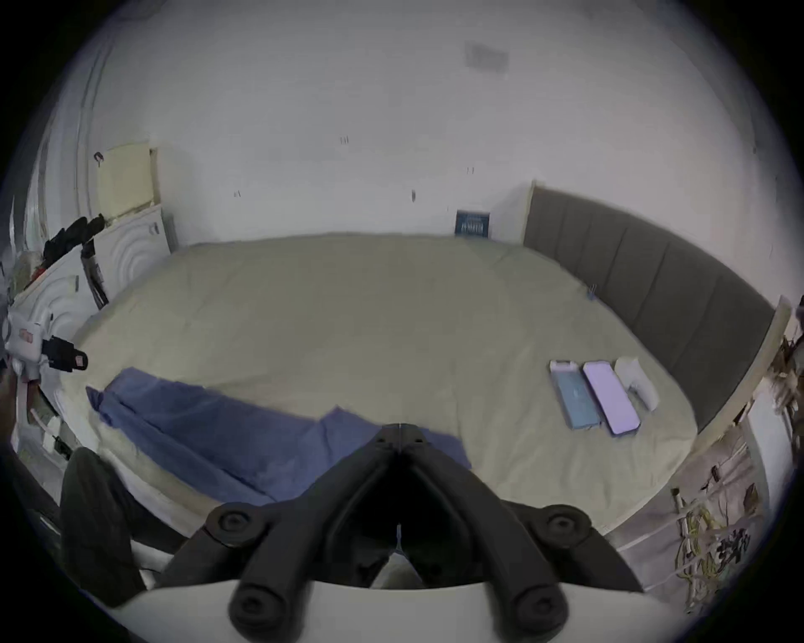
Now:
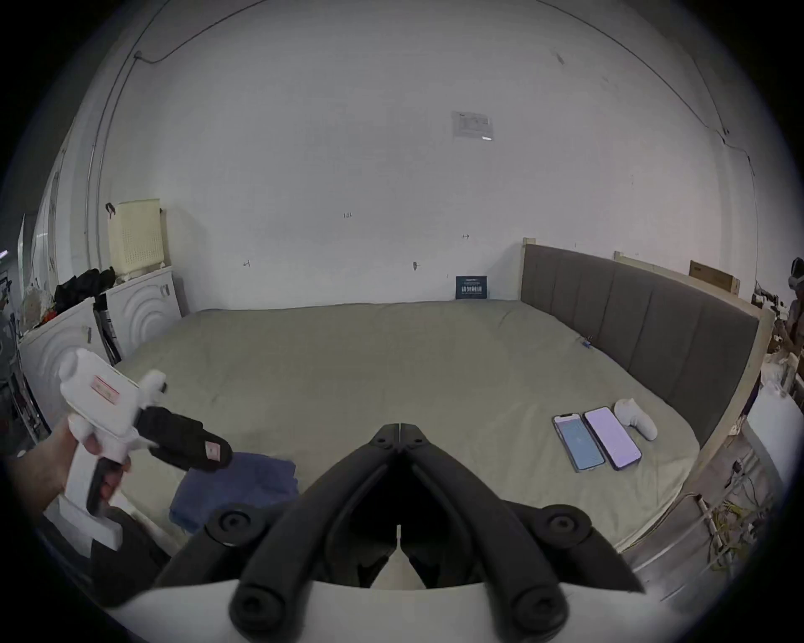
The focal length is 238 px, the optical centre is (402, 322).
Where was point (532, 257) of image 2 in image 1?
[539, 201]
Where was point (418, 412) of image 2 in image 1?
[400, 341]
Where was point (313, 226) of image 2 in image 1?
[307, 153]
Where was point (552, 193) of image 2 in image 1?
[568, 142]
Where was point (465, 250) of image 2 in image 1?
[469, 185]
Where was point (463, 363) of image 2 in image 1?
[455, 295]
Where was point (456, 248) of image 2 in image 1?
[459, 182]
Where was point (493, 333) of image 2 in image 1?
[491, 269]
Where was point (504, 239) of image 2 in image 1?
[512, 179]
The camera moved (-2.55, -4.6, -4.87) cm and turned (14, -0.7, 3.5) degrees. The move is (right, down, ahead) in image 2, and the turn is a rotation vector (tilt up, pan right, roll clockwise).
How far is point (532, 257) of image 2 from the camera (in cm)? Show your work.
In image 1: (539, 201)
Lens distortion: too large to triangulate
Estimated depth ≈ 105.5 cm
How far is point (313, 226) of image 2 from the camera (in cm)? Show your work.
In image 1: (307, 153)
Lens distortion: too large to triangulate
Estimated depth ≈ 113.9 cm
